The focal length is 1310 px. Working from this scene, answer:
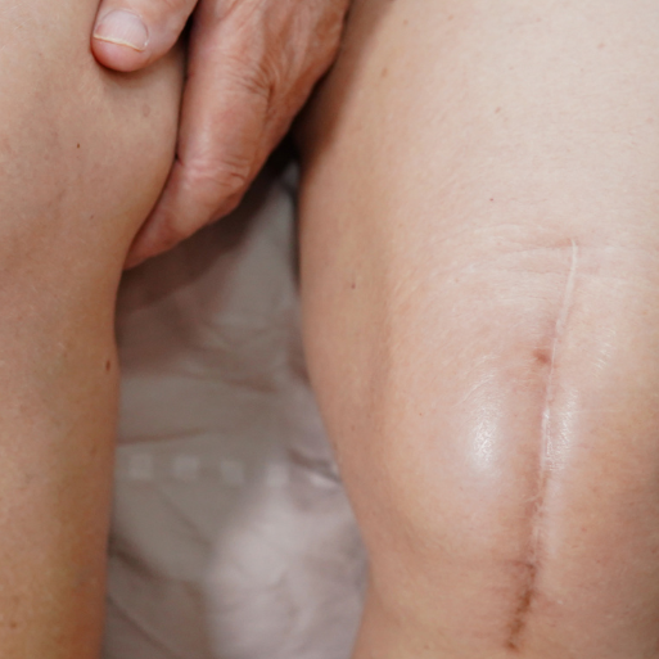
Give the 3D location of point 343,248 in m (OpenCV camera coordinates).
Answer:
(0.01, -0.04, 0.66)

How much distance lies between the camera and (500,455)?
0.55 meters

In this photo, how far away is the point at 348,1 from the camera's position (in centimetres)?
69

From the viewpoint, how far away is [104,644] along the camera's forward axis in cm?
79

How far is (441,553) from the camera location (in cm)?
57

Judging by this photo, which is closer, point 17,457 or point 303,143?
point 17,457

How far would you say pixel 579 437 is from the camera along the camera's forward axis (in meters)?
0.55

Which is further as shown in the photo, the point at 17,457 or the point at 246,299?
the point at 246,299

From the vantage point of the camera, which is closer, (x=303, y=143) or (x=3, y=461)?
(x=3, y=461)

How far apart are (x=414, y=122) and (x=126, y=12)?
15 cm

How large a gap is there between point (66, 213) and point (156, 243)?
0.10m

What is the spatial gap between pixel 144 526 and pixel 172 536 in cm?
2

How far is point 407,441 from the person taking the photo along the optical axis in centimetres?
57

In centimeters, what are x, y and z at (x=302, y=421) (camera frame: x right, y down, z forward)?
(-2, 5, 78)

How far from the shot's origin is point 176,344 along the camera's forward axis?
77 cm

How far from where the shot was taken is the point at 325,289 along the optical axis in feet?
2.21

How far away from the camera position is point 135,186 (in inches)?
24.0

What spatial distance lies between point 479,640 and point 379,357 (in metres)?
0.13

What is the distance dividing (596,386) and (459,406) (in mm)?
57

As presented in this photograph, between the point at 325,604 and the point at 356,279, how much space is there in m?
0.24

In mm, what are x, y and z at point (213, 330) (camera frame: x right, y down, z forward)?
(-68, 1, 769)
